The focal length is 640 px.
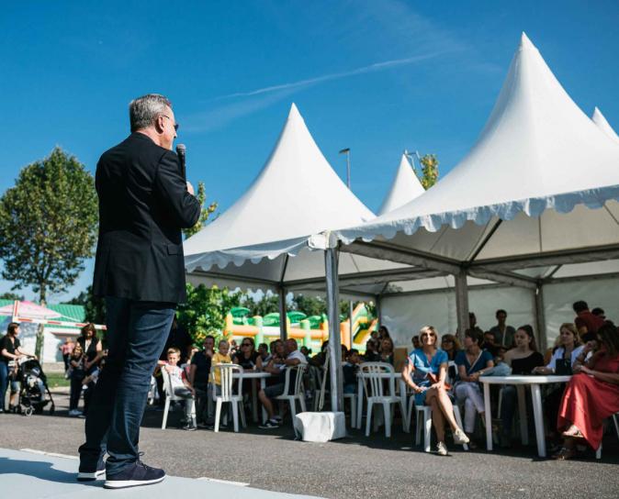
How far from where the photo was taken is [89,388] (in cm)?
1028

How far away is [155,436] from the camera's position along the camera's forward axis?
7770 millimetres

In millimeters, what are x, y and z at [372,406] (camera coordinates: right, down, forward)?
(786, 1968, 8000)

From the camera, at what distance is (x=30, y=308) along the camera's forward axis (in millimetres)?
22031

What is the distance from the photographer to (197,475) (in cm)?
477

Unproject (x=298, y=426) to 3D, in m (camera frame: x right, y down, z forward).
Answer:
(-0.12, 2.01, 7.26)

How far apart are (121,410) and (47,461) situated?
836 millimetres

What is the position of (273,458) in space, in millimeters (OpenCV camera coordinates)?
(-328, 1889, 5789)

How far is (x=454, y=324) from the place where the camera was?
1602cm

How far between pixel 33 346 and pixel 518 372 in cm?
3027

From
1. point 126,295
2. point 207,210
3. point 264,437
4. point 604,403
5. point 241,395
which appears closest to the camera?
point 126,295

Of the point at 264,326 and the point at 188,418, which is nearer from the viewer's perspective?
the point at 188,418

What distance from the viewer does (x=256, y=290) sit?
1377cm

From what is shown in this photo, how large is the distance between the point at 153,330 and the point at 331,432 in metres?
4.92

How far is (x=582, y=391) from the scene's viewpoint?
559cm

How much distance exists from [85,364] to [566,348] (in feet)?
24.4

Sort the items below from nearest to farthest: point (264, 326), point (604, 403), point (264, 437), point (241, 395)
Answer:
point (604, 403) → point (264, 437) → point (241, 395) → point (264, 326)

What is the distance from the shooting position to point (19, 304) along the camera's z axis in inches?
830

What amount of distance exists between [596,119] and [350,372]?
1368cm

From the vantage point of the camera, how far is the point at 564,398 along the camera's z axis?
5.63 m

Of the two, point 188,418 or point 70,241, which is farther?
point 70,241

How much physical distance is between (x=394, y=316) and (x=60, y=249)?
2181 cm

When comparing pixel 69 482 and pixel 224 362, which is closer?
pixel 69 482
